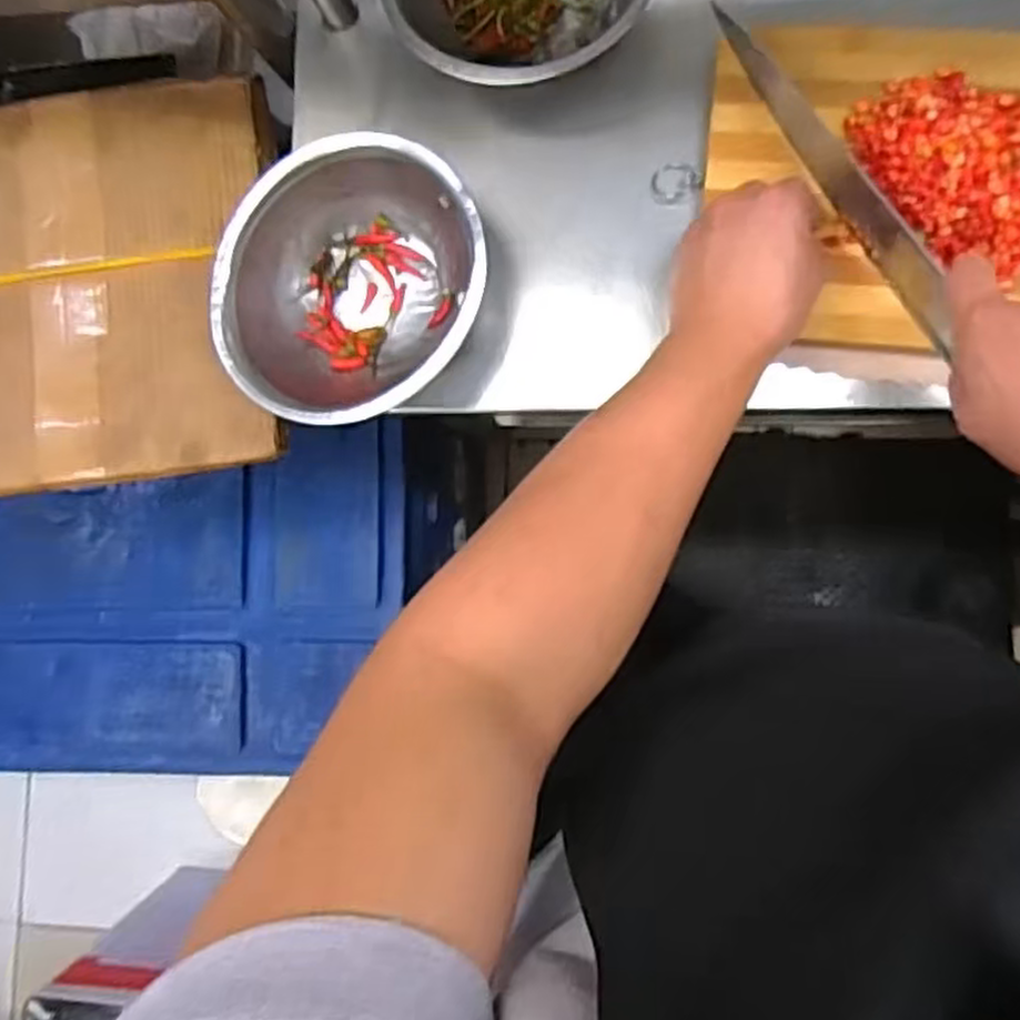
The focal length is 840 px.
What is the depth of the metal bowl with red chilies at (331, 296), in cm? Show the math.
Opposite edges: (347, 133), (347, 425)
Physical span ≈ 19.0 cm
Apparent span = 425 − 133 = 292 px
Depth = focal length × physical span / apparent span = 840 × 19.0 / 292 = 54.7 cm
